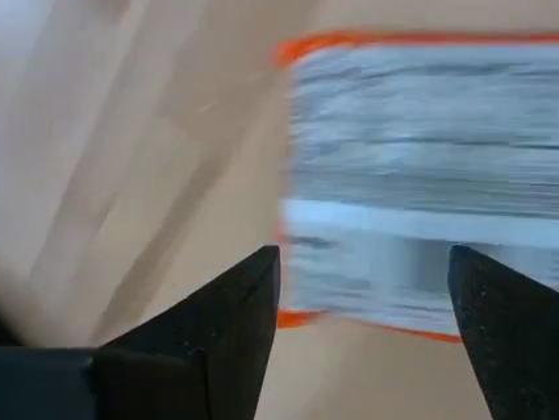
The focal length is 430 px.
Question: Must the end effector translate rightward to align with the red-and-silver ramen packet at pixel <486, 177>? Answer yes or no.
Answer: Yes

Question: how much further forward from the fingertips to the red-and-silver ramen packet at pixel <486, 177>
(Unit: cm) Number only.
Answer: 6.6

